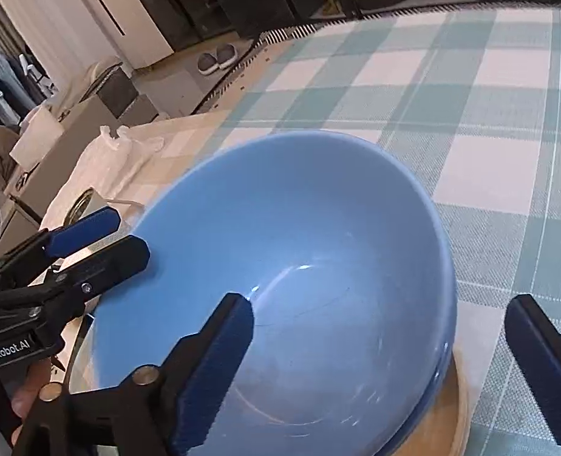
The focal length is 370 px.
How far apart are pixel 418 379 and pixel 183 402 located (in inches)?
2.83

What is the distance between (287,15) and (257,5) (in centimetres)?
22.4

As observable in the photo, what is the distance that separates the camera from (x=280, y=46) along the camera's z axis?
6.455 ft

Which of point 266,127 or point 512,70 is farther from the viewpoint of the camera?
point 266,127

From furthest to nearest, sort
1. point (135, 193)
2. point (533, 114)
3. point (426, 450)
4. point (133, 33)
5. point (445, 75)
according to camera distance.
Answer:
point (133, 33) > point (135, 193) > point (445, 75) > point (533, 114) > point (426, 450)

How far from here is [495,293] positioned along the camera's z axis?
220 mm

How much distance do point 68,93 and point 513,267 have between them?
2.162 meters

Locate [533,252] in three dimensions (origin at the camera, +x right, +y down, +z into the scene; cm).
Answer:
(17.5, 2.0, 21.7)

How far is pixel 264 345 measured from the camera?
213mm

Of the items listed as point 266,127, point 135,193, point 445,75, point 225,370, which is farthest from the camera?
point 135,193

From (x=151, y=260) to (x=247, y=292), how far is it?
63mm

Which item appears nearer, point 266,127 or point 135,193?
point 266,127

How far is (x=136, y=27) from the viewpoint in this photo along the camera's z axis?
9.165 feet

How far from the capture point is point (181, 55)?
115.18 inches

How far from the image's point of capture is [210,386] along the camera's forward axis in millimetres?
86

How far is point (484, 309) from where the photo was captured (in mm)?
218

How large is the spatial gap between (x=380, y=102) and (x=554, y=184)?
225mm

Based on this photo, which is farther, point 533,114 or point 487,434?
point 533,114

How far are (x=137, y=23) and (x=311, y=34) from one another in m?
2.894

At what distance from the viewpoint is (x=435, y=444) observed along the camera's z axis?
16.9 centimetres

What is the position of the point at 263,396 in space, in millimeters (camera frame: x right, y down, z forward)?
(-14, 93, 195)

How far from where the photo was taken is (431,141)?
0.327 meters

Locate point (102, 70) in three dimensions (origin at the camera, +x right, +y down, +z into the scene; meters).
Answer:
(-0.975, -0.762, 1.659)
